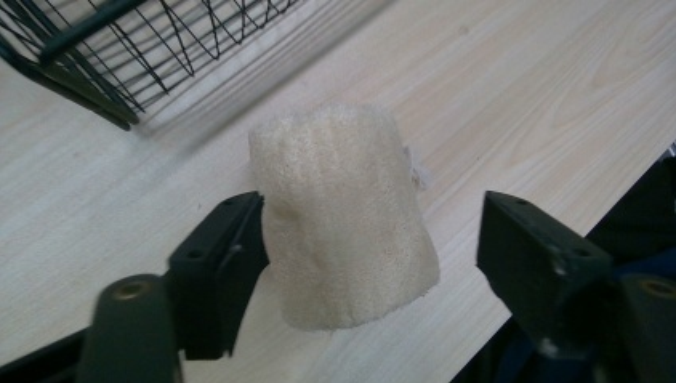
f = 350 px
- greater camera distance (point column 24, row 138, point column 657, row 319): Point column 24, row 138.
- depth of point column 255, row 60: 168 mm.
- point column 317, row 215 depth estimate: 117 mm.
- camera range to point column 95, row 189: 150 mm.
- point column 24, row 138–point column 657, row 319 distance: 206 mm.
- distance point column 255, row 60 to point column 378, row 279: 120 mm.
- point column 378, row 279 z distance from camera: 114 mm.
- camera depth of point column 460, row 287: 199 mm.
